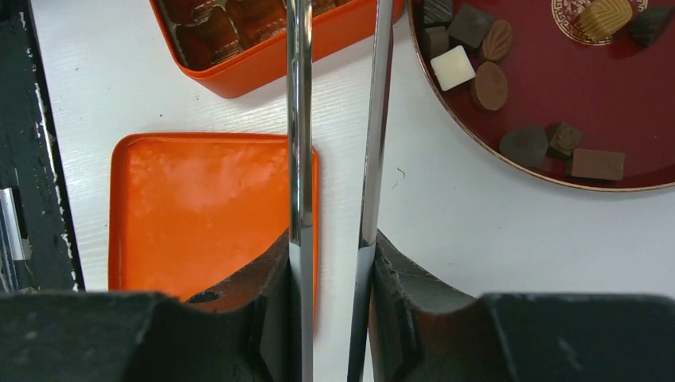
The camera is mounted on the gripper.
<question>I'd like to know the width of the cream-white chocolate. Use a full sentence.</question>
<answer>The physical width of the cream-white chocolate comes out to 2.7 centimetres.</answer>
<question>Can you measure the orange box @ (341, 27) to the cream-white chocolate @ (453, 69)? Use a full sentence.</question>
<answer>The orange box @ (341, 27) and the cream-white chocolate @ (453, 69) sit about 9.4 centimetres from each other.</answer>
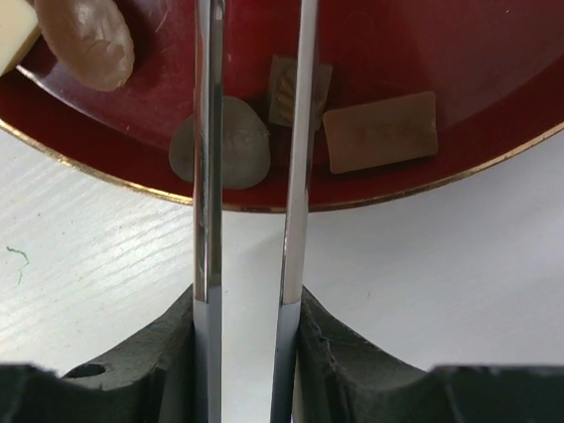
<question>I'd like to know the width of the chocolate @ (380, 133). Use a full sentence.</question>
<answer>The physical width of the chocolate @ (380, 133) comes out to 2.0 centimetres.</answer>
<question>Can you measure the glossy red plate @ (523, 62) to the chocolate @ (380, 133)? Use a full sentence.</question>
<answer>The glossy red plate @ (523, 62) and the chocolate @ (380, 133) sit about 5.6 centimetres from each other.</answer>
